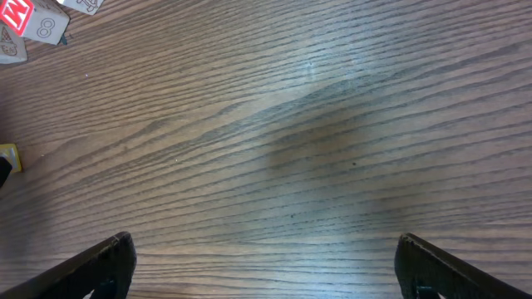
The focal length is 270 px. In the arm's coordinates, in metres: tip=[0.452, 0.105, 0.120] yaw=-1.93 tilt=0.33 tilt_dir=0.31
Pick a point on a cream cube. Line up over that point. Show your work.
Cream cube: at (13, 45)
Where the gripper would land: (297, 166)
Gap right in the picture ≈ -0.274 m
Gap up in the picture ≈ 0.103 m
Picture right, in the arm's axes = (cos(yaw), sin(yaw)) = (cos(-1.93), sin(-1.93)) = (-0.352, -0.936)
Picture up, in the arm's axes = (-sin(yaw), cos(yaw)) = (0.936, -0.352)
Move = gap right × picture right + gap up × picture up = -0.274 × (-0.352, -0.936) + 0.103 × (0.936, -0.352) = (0.193, 0.220) m
New position = tip + move = (0.452, 0.105) + (0.193, 0.220) = (0.645, 0.325) m
Distance to move = √(0.193² + 0.220²) = 0.293 m
Lined up already (within 0.02 m)? 0.293 ≥ 0.02, so no
